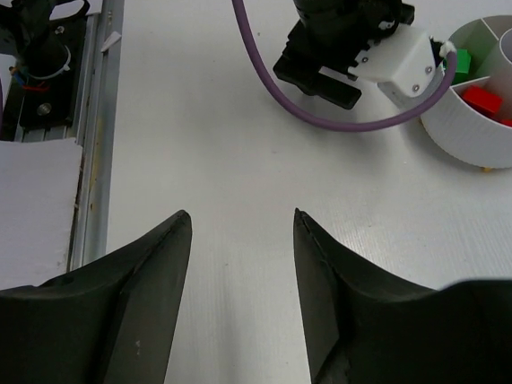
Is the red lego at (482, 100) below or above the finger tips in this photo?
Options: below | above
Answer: above
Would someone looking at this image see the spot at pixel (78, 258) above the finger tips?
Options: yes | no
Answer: no
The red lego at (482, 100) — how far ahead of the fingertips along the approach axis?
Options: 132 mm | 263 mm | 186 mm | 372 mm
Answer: 186 mm
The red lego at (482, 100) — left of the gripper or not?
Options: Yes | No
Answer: No
